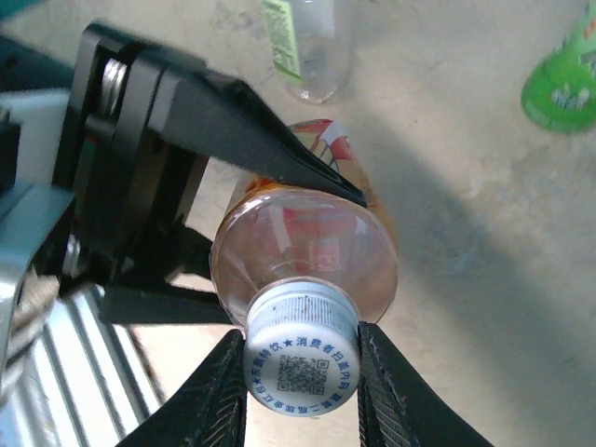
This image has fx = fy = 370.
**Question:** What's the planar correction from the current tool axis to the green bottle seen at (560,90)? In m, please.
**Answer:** right 0.201 m, then up 0.032 m

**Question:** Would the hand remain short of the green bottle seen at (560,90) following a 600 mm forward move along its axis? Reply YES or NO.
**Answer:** NO

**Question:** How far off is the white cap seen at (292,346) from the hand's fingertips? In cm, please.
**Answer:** 1.7 cm

